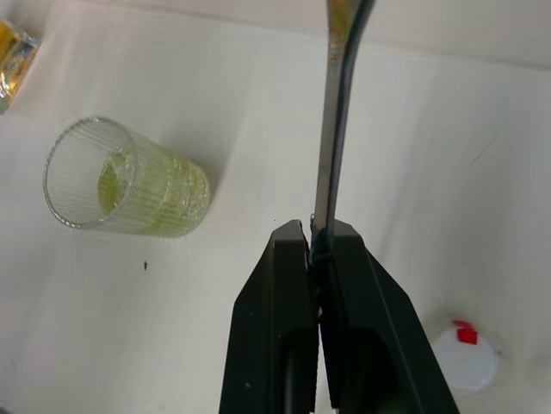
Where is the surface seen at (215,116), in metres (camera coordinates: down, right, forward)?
(-0.073, -0.050, 0.283)

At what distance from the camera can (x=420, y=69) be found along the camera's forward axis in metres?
0.245

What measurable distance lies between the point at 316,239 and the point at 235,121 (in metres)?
0.219

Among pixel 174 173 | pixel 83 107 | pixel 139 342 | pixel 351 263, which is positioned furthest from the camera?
pixel 83 107

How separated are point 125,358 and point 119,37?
291 millimetres

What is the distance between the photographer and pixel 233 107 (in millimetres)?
280

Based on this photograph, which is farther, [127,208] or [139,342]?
[139,342]

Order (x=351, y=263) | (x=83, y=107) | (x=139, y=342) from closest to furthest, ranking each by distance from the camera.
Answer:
(x=351, y=263), (x=139, y=342), (x=83, y=107)

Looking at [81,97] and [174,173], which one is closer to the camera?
[174,173]

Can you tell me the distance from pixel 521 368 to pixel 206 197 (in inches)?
9.41

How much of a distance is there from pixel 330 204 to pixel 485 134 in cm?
20.9

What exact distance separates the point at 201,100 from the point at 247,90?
4.1 centimetres

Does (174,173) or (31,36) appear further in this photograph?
(31,36)

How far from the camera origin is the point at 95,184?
22.0 centimetres

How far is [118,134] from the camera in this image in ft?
0.667

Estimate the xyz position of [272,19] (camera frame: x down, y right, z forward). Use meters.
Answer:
(-0.154, -0.003, 0.283)

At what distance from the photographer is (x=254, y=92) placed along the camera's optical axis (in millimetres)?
277

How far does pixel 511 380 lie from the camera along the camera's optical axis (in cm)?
20.4

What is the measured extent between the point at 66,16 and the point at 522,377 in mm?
492

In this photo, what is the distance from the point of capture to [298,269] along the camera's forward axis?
7.0 cm

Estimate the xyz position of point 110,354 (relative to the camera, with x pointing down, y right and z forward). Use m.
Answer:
(0.124, -0.135, 0.274)

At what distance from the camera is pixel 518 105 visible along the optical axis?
22.6 centimetres

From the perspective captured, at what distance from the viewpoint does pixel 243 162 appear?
271 mm
